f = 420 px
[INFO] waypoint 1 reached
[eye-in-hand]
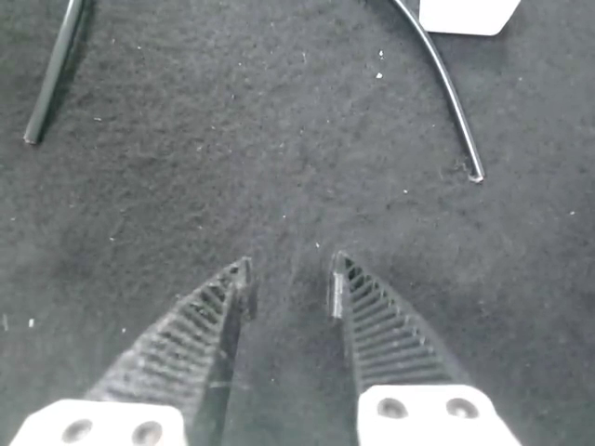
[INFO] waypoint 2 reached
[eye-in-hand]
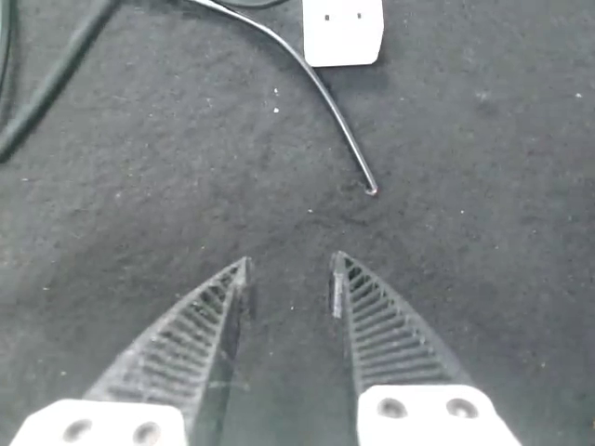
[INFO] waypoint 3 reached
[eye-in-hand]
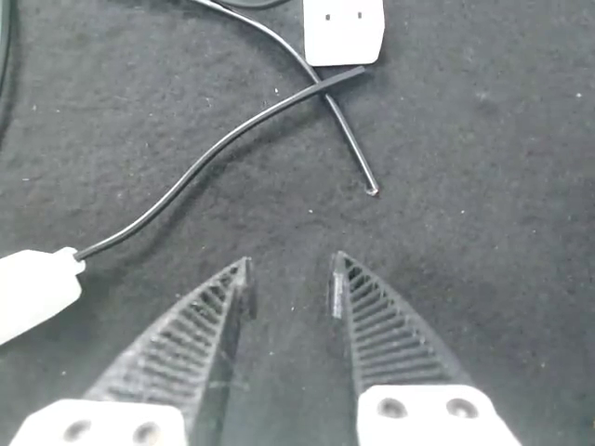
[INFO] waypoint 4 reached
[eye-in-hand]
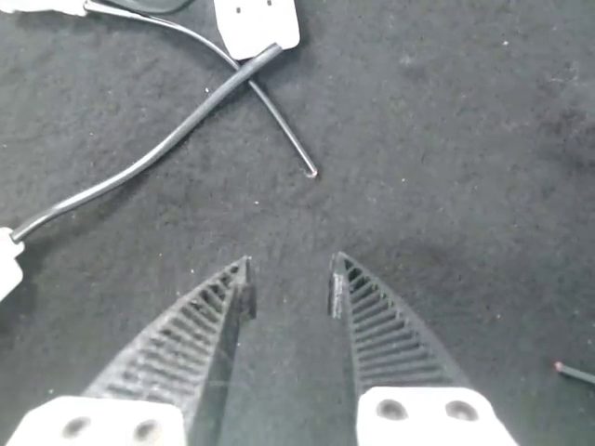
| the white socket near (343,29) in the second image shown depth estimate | 162 millimetres |
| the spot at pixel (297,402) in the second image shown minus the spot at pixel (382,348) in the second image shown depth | 59 millimetres |
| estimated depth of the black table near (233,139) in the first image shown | 157 millimetres |
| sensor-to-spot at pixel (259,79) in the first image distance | 160 millimetres |
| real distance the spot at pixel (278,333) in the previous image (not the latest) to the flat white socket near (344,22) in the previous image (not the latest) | 120 millimetres |
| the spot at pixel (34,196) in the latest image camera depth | 180 millimetres |
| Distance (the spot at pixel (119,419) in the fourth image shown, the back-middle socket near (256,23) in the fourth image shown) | 143 millimetres |
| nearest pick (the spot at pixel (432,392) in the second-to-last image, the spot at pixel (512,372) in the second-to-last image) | the spot at pixel (432,392) in the second-to-last image |
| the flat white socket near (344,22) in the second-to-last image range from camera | 161 millimetres |
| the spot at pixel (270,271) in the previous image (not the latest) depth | 163 millimetres |
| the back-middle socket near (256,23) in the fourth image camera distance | 163 millimetres |
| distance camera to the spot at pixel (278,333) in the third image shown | 159 millimetres |
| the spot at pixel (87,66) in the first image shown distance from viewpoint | 162 millimetres |
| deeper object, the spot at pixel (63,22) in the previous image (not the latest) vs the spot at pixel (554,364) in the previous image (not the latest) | the spot at pixel (63,22) in the previous image (not the latest) |
